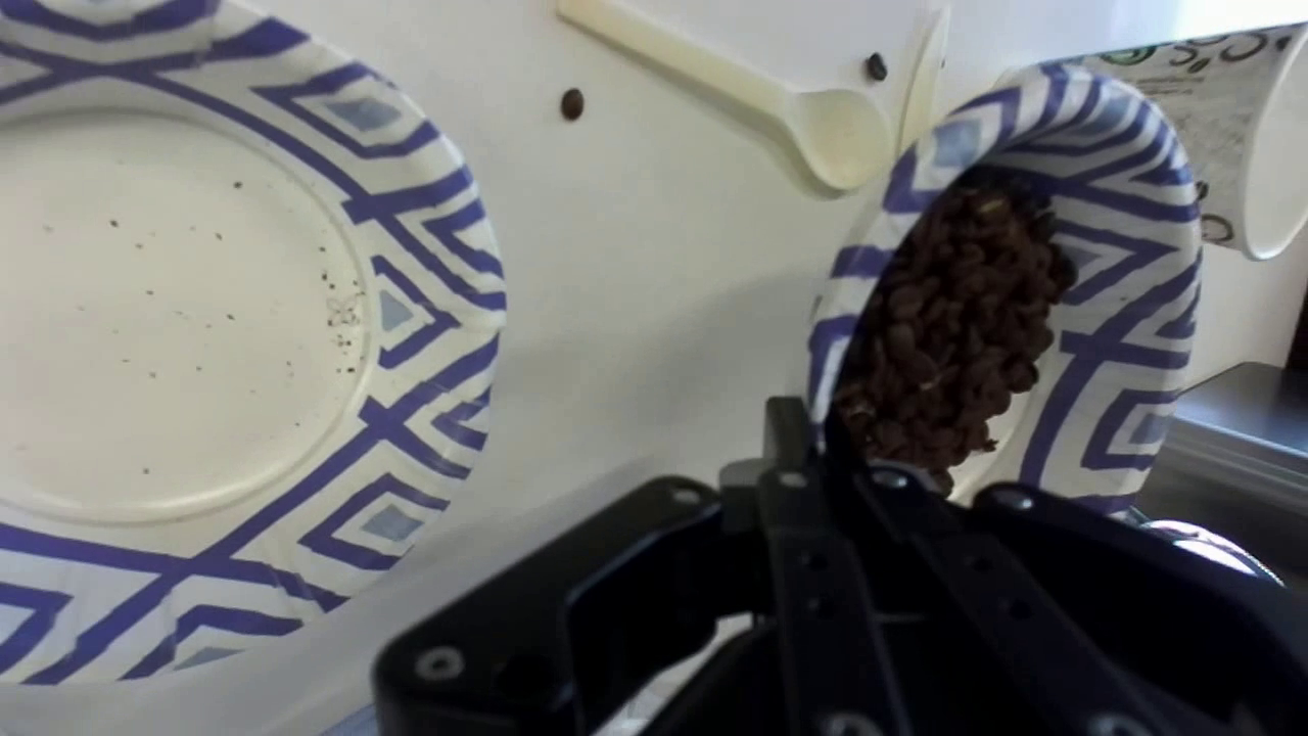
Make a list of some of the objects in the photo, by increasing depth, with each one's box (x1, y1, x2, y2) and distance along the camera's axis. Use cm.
1. coffee bean: [887, 285, 924, 321], 17.1 cm
2. coffee bean: [885, 322, 916, 360], 17.3 cm
3. coffee bean: [969, 190, 1012, 225], 17.6 cm
4. coffee bean: [902, 351, 939, 386], 17.8 cm
5. coffee bean: [872, 421, 907, 450], 18.7 cm
6. patterned paper plate: [0, 0, 505, 684], 19.0 cm
7. coffee bean: [1050, 251, 1077, 295], 19.8 cm
8. coffee bean: [1005, 360, 1038, 394], 20.4 cm
9. coffee bean: [560, 88, 585, 122], 22.4 cm
10. white plastic spoon: [558, 0, 895, 191], 28.3 cm

